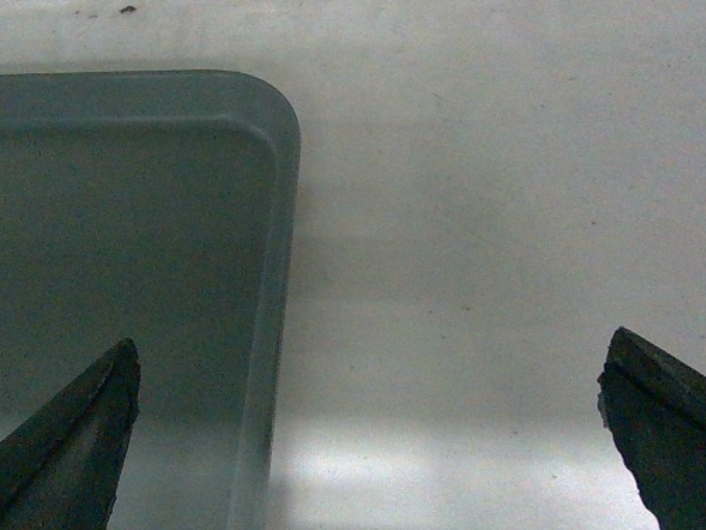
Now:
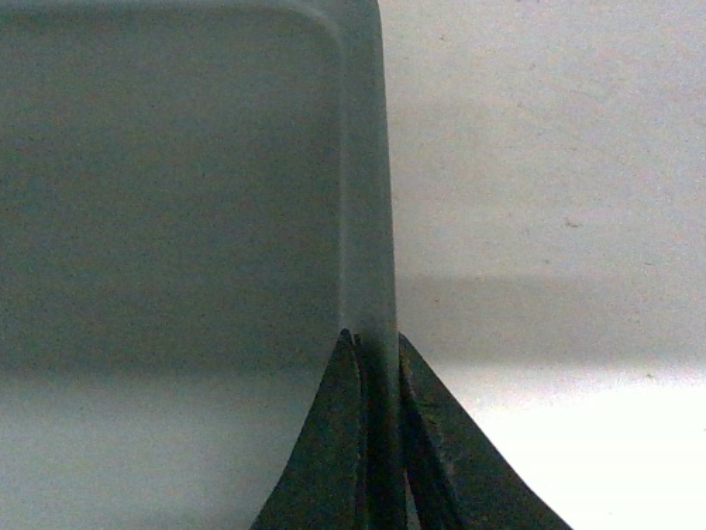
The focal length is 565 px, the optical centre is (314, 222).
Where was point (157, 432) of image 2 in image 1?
[134, 473]
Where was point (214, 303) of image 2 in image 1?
[187, 374]
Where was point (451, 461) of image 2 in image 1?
on the gripper
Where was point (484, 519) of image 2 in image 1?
on the gripper
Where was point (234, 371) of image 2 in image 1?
[197, 428]
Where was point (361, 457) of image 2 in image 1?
on the gripper
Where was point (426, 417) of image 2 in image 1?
on the gripper
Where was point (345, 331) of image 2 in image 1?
moved
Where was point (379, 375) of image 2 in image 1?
on the gripper
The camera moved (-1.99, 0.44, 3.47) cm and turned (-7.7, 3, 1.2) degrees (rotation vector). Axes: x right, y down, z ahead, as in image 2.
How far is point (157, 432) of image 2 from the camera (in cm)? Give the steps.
In image 1: (134, 473)
Lens distortion: small
Corrected for the turn = (134, 473) rotated by (7.7, -3, -1.2) degrees = (115, 394)
Shift in x = 115 - 157 = -42 px
Pixels from centre = 115 - 314 = -199 px
Depth = (focal length * move right - pixels from centre * move ahead) / shift = (565 * (-1.99) - (-199) * 3.47) / (-42) = (-1124.35 - (-690.53)) / (-42) = -433.82 / (-42) = 10.3 cm
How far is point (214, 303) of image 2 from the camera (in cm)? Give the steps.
In image 1: (187, 374)
Lens distortion: small
Corrected for the turn = (187, 374) rotated by (7.7, -3, -1.2) degrees = (162, 299)
Shift in x = 162 - 214 = -52 px
Pixels from centre = 162 - 314 = -152 px
Depth = (focal length * move right - pixels from centre * move ahead) / shift = (565 * (-1.99) - (-152) * 3.47) / (-52) = (-1124.35 - (-527.44)) / (-52) = -596.91 / (-52) = 11.5 cm
